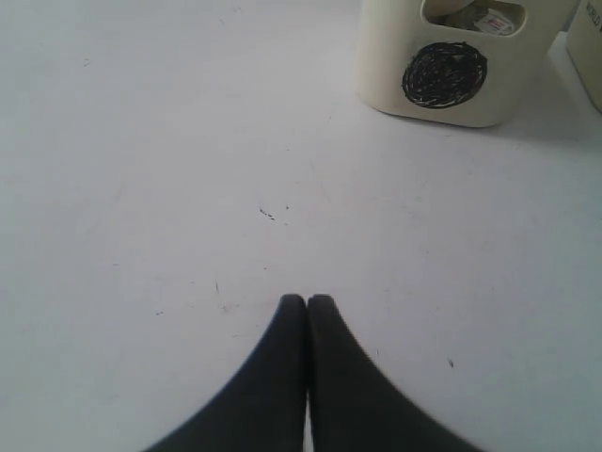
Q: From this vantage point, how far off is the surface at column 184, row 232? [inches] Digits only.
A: 11.4
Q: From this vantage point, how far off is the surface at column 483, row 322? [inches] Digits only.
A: 10.4
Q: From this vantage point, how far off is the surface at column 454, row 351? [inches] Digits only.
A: 9.8
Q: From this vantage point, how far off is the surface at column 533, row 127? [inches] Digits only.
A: 17.1
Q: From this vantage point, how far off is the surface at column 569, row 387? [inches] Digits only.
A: 9.5
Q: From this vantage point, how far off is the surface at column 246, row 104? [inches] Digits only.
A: 16.3
